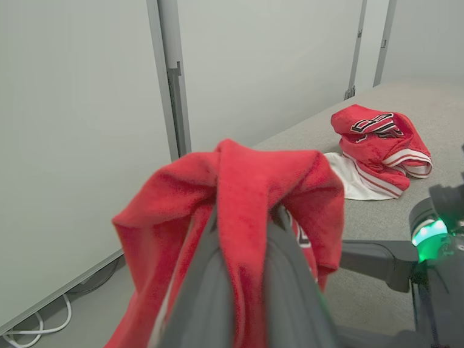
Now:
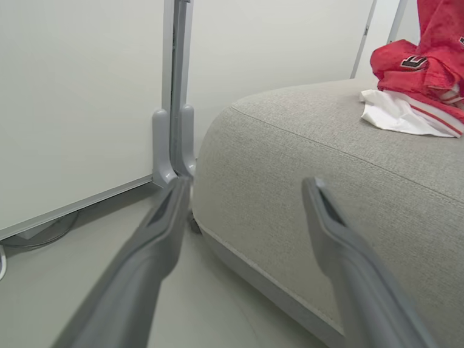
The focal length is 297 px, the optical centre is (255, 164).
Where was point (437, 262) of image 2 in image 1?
[369, 311]
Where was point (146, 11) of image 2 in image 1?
[146, 96]
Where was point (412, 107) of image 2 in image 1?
[359, 174]
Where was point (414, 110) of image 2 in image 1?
[360, 177]
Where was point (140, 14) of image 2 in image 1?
[141, 100]
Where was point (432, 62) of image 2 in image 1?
[370, 138]
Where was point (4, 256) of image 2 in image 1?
[68, 302]
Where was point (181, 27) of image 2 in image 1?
[177, 97]
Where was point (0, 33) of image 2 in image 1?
[39, 152]
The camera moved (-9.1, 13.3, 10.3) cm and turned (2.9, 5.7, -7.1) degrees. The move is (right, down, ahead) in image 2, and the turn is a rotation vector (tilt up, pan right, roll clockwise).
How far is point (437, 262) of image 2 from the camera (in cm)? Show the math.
Same point in image 1: (369, 311)
Lens distortion: small
With the camera's turn undone = (369, 311) rotated by (-2.9, -5.7, 7.1) degrees = (319, 337)
Disparity in x = 319 − 437 = -118 px
Pixels from centre = 319 − 255 = 64 px
Depth = (focal length × move right − pixels from centre × move ahead) ÷ disparity = (297 × (-9.1) − 64 × 10.3) ÷ (-118) = (-2702.7 − 659.2) ÷ (-118) = -3361.9 ÷ (-118) = 28.5 cm
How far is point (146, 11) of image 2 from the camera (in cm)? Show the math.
Same point in image 1: (146, 96)
Lens distortion: small
With the camera's turn undone = (146, 96) rotated by (-2.9, -5.7, 7.1) degrees = (121, 94)
Disparity in y = 94 − 11 = 83 px
Pixels from centre = 94 − 164 = -70 px
Depth = (focal length × move down − pixels from centre × move ahead) ÷ disparity = (297 × 13.3 − (-70) × 10.3) ÷ 83 = (3950.1 − (-721)) ÷ 83 = 4671.1 ÷ 83 = 56.3 cm
